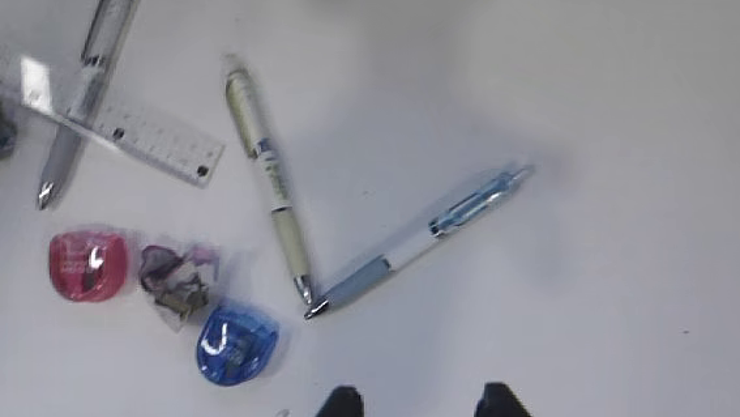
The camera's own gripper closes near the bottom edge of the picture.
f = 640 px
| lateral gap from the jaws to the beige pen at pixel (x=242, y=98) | 91 mm to the left |
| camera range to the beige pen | 361 mm |
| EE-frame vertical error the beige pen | 11 mm up |
